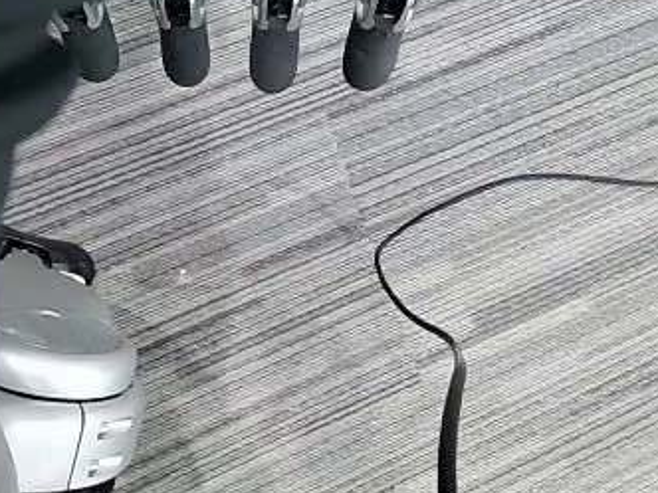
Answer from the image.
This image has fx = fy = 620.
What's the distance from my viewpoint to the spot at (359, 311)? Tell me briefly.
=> The depth is 61.3 cm.
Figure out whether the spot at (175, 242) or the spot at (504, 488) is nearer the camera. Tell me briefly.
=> It's the spot at (175, 242).
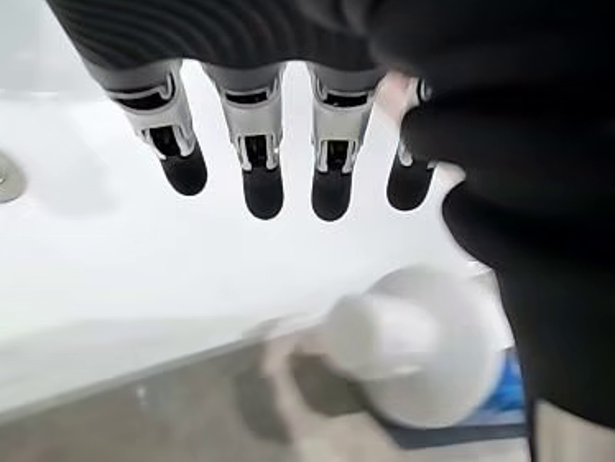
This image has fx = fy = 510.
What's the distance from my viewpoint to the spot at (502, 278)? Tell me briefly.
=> The depth is 6.6 cm.
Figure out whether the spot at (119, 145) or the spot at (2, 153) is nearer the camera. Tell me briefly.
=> It's the spot at (2, 153).
